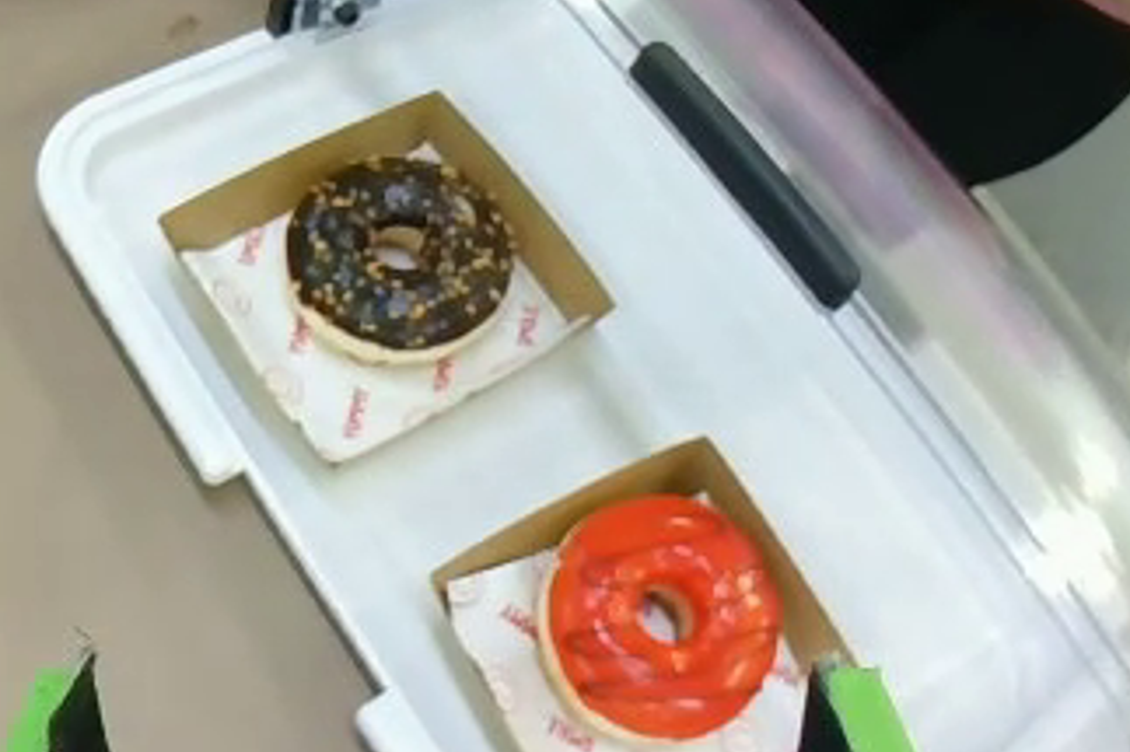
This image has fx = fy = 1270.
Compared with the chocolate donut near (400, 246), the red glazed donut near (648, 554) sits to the right in the photo.
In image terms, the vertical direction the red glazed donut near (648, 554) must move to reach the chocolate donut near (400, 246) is up.
